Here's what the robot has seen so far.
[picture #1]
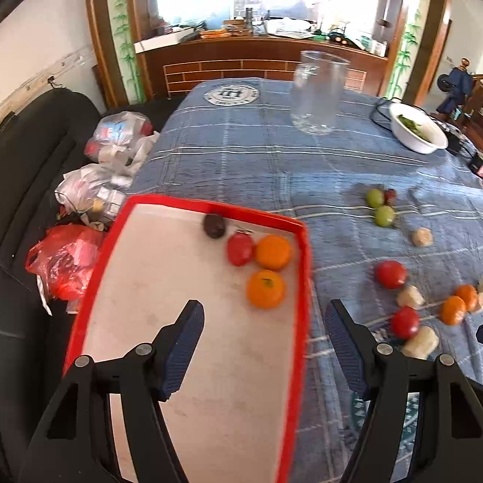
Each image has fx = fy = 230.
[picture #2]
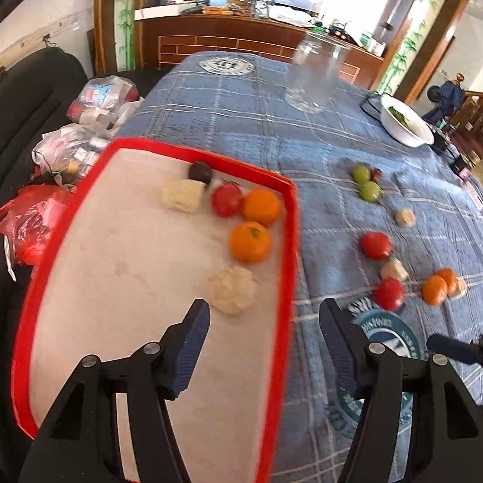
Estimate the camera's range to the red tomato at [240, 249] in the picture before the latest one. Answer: 8.4 inches
